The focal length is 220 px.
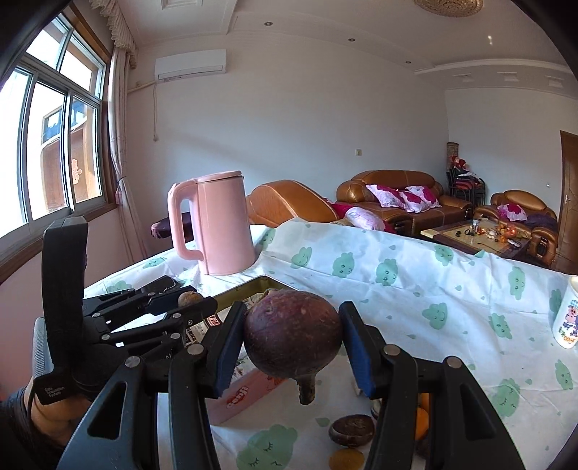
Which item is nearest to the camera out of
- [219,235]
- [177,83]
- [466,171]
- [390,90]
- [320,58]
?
[219,235]

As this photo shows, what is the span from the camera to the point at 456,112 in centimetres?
292.6

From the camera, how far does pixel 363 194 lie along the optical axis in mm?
2482

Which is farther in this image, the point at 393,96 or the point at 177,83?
the point at 393,96

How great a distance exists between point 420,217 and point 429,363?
8.639 feet

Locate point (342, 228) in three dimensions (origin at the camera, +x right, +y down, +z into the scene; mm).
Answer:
(117, -47, 501)

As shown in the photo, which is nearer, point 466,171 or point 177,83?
point 177,83

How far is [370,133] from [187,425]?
11.084 ft

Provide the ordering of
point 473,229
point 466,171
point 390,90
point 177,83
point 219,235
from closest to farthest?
1. point 219,235
2. point 473,229
3. point 177,83
4. point 390,90
5. point 466,171

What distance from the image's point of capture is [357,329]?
87 millimetres

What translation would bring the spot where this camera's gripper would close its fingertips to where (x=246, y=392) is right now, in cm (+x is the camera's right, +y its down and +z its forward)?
(-4.5, 10.3, 5.1)

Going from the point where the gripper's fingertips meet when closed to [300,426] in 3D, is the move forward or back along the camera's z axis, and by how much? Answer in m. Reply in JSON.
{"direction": "forward", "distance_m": 0.033}

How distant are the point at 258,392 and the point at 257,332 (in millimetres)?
149

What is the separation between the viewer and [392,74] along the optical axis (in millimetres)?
2507

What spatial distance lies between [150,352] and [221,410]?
10.5 cm

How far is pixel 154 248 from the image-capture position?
200.2 centimetres

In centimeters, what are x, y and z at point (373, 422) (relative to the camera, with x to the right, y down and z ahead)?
(7.3, 15.6, 14.4)

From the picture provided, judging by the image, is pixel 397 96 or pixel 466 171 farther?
pixel 466 171

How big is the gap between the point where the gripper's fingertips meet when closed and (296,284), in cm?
27.6

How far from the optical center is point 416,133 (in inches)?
117.98

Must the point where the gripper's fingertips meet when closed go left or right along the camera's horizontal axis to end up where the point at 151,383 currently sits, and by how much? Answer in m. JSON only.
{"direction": "left", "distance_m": 0.051}

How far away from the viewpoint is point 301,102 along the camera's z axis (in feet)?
7.460

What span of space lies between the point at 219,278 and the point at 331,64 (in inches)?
124.96

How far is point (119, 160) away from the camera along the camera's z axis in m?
1.455

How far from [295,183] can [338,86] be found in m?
1.980

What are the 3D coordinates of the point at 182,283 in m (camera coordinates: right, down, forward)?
(-0.238, 0.075, 0.438)

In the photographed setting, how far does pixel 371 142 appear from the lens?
2772mm
